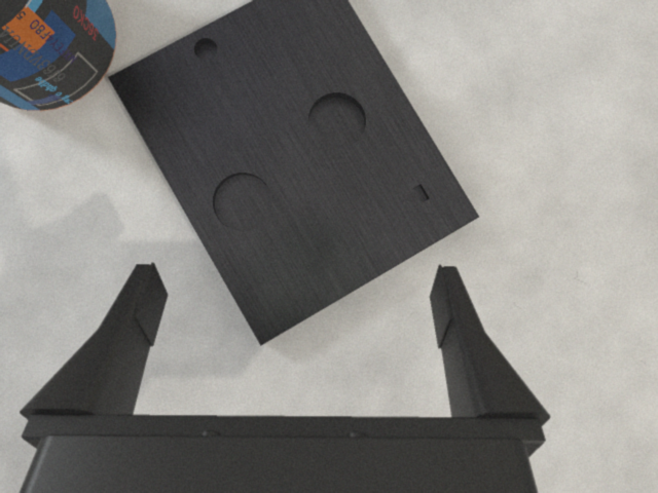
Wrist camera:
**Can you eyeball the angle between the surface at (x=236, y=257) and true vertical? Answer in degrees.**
About 90°

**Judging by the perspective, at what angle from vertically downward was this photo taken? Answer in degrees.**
About 5°

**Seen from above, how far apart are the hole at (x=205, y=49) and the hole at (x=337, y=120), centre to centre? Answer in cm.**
About 7 centimeters

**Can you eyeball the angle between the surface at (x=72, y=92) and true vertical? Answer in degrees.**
About 0°

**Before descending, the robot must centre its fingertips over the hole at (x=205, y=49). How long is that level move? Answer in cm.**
About 12 centimeters

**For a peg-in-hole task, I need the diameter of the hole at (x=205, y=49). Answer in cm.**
About 1 centimeter

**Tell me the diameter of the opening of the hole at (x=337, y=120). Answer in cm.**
About 3 centimeters

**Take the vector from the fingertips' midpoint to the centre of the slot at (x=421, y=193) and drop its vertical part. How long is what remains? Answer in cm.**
About 7 centimeters

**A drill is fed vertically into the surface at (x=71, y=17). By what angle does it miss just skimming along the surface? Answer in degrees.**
About 0°

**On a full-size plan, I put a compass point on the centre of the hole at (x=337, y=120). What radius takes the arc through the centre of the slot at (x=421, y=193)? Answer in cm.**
About 5 centimeters

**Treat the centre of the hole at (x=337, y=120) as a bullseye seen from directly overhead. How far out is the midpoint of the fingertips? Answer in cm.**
About 8 centimeters

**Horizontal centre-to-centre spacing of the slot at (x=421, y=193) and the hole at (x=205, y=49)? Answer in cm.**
About 12 centimeters

